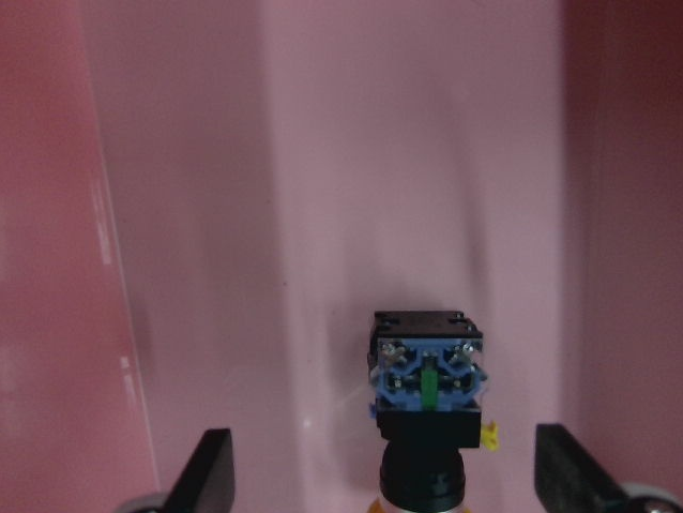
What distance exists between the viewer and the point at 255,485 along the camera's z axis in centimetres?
19.4

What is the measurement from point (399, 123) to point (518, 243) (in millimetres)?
59

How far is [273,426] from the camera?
0.620 feet

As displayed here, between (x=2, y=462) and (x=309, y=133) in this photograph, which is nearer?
(x=2, y=462)

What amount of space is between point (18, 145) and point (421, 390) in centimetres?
13.6

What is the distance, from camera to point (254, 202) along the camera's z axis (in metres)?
0.172

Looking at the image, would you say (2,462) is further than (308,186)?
No

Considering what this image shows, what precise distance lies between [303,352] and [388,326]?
0.126 feet

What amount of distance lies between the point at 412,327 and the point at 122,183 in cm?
11.0

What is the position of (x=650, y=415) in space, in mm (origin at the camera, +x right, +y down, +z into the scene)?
(116, 60, 186)

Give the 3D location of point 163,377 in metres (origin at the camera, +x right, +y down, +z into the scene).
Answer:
(-0.067, 0.045, 0.186)

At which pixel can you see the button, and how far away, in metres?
(426,386), 0.154 metres

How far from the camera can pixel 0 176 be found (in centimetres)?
13.0

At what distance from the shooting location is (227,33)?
161 millimetres

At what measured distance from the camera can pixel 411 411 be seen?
15.5 centimetres

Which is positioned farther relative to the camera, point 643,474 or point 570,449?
point 643,474

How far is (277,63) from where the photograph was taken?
16.3 centimetres

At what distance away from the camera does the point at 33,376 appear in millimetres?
138
